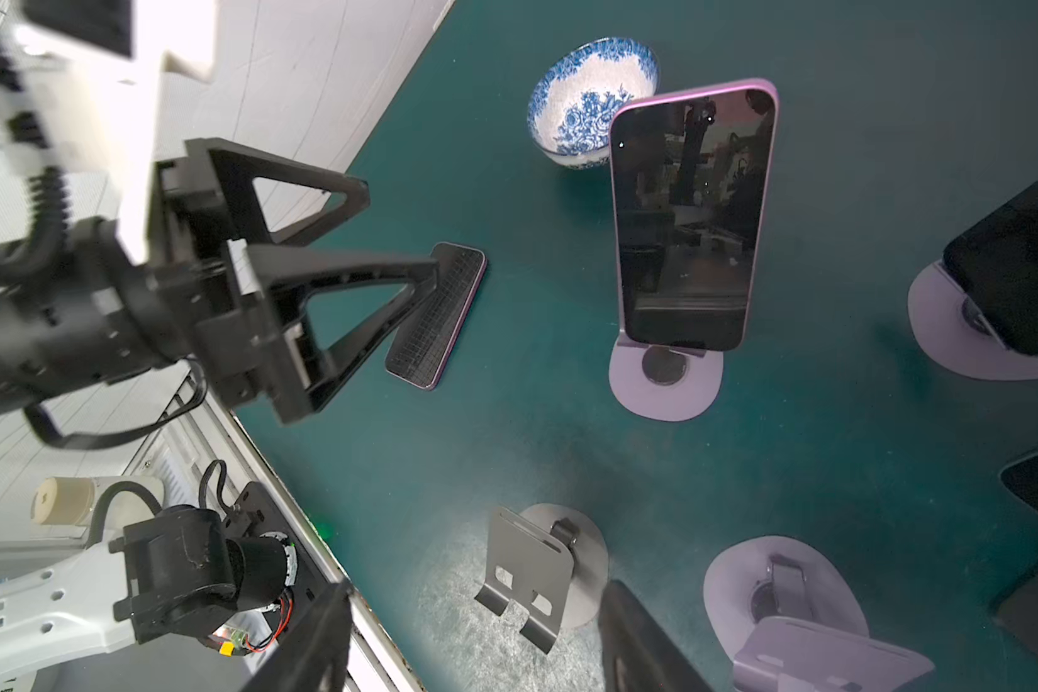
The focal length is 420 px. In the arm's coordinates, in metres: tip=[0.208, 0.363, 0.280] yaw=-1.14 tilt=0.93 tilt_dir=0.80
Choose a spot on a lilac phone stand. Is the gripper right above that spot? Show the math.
Lilac phone stand: pixel (664, 379)
Going straight down, the gripper lands at: (625, 562)
Error right in the image: about 0.047 m
Error up in the image: about 0.125 m
Image right, in the arm's axes = (cos(yaw), sin(yaw)) = (cos(-1.14), sin(-1.14)) = (0.418, -0.909)
Image up, in the arm's axes = (-sin(yaw), cos(yaw)) = (0.909, 0.418)
Move = error right * image right + error up * image up = 0.047 * (0.418, -0.909) + 0.125 * (0.909, 0.418) = (0.133, 0.010) m
Goal = tip + move = (0.208, 0.363) + (0.133, 0.010) = (0.341, 0.373) m
Length of the move = sqrt(0.133^2 + 0.010^2) = 0.133 m
Lined up (within 0.02 m)? 0.133 >= 0.02, so no
